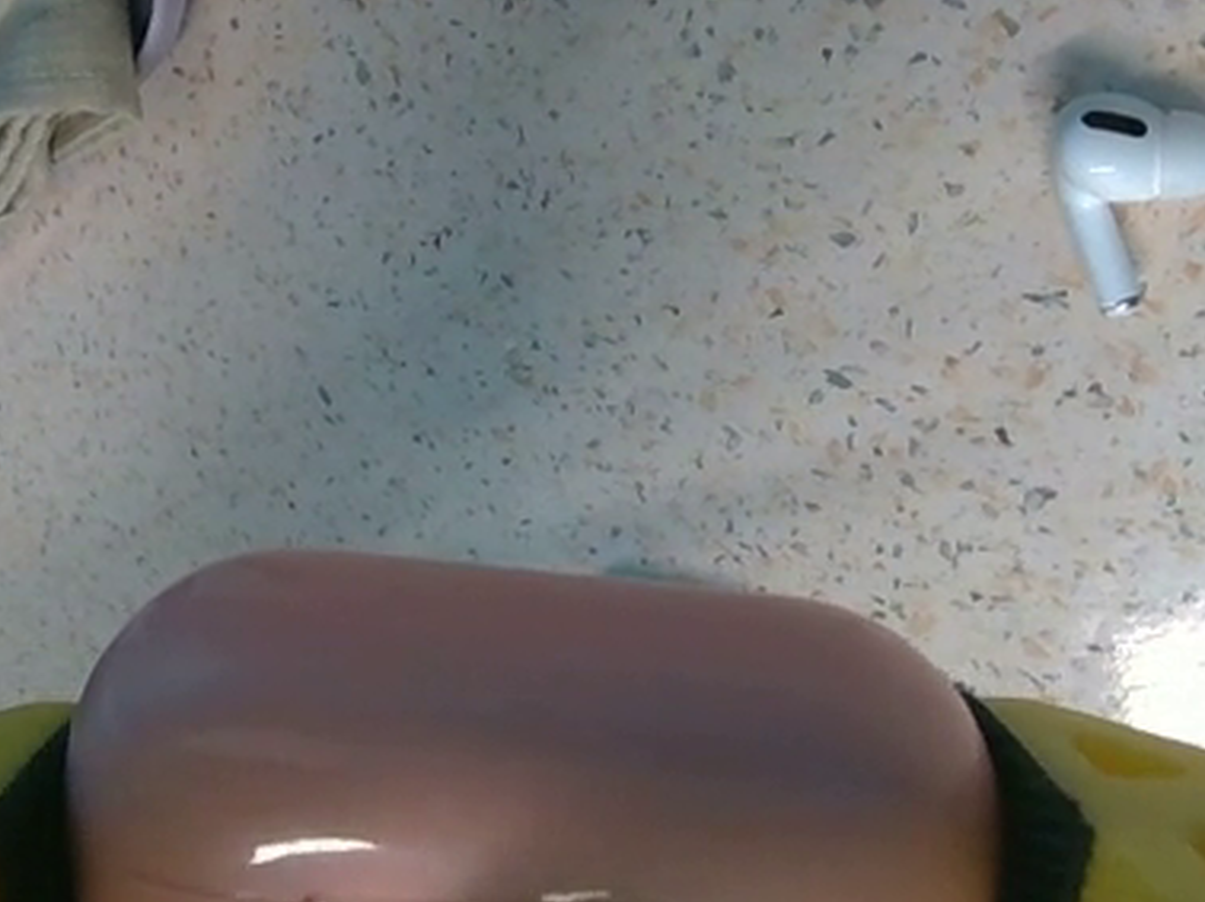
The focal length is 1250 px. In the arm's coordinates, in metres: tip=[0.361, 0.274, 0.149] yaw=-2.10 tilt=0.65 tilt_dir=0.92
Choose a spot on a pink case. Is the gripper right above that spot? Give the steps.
Pink case: pixel (521, 769)
Where the gripper would land: (526, 766)
Gap right in the image ≈ 0.009 m
Gap up in the image ≈ 0.014 m
Image right, in the arm's axes = (cos(yaw), sin(yaw)) = (cos(-2.10), sin(-2.10)) = (-0.505, -0.863)
Image up, in the arm's axes = (-sin(yaw), cos(yaw)) = (0.863, -0.505)
Move = gap right * image right + gap up * image up = 0.009 * (-0.505, -0.863) + 0.014 * (0.863, -0.505) = (0.008, -0.015) m
New position = tip + move = (0.361, 0.274) + (0.008, -0.015) = (0.369, 0.259) m
Distance to move = sqrt(0.008^2 + (-0.015)^2) = 0.017 m
Lined up (within 0.02 m)? 0.017 < 0.02, so yes
